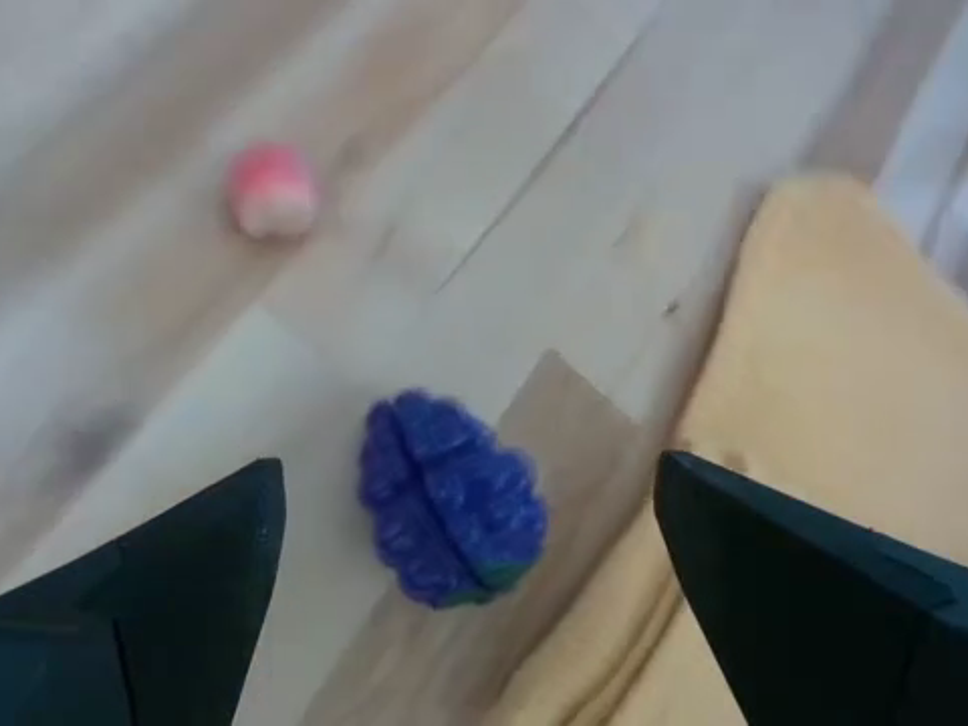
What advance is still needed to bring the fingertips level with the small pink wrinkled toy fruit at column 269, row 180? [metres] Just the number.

0.097

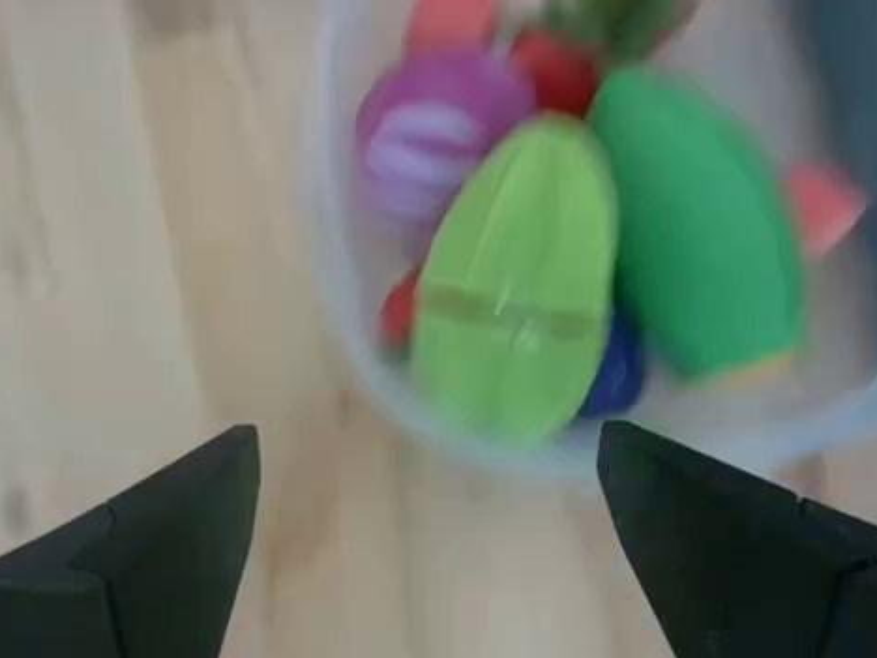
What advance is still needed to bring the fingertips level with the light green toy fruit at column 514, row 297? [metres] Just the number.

0.040

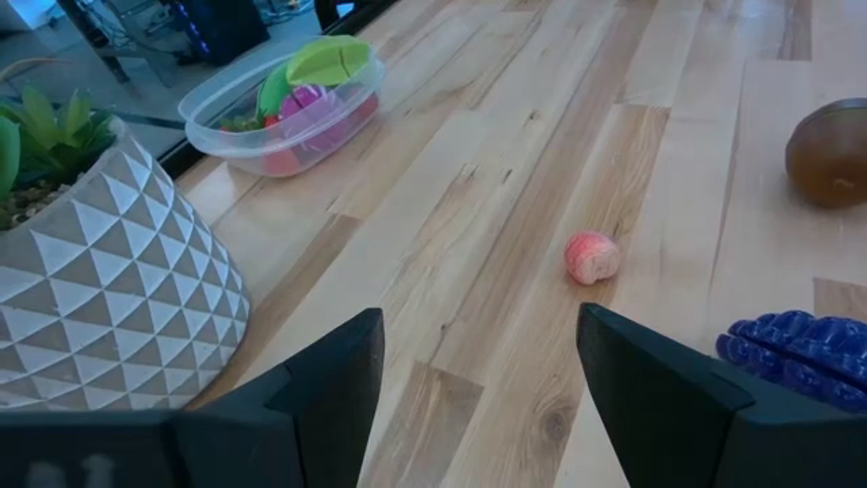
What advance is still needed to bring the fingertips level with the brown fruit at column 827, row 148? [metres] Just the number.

0.132

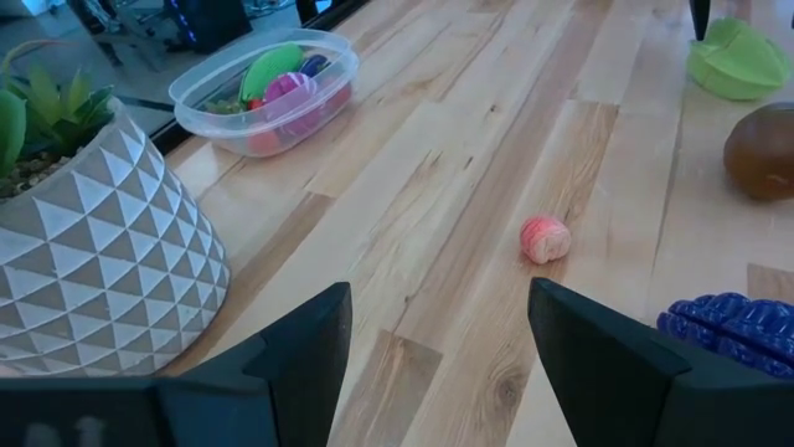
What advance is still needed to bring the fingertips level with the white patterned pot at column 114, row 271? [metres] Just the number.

0.078

